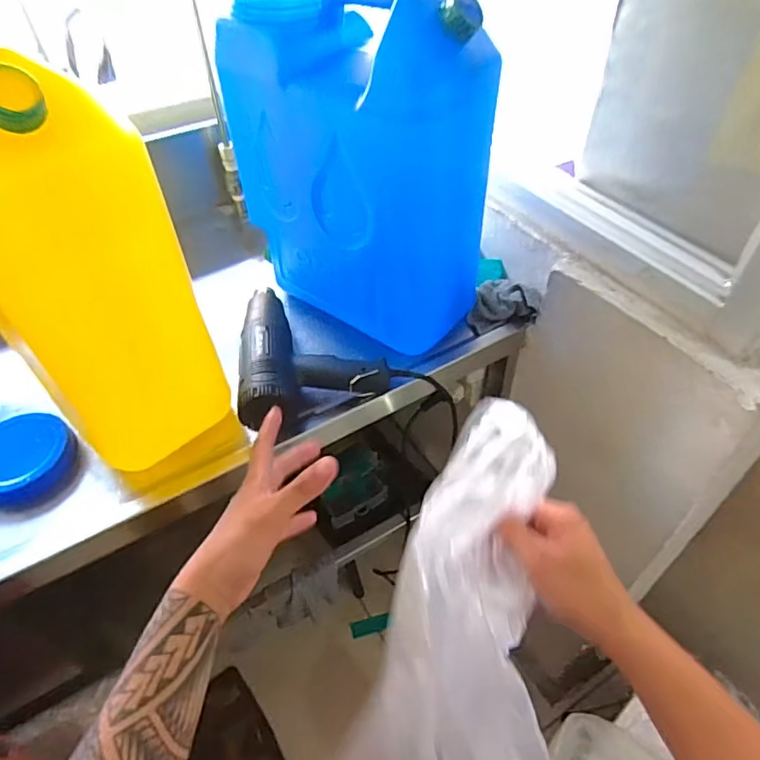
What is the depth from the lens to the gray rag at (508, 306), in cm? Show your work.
Edge pixels: (467, 317), (541, 300)
Real span parallel to the image plane ≈ 11.2 cm
Apparent span = sqrt((541 - 467)^2 + (317 - 300)^2) = 76 px
Focal length ≈ 540 px
Distance from the camera = focal length * real span / apparent span = 540 * 11.2 / 76 = 79.6 cm
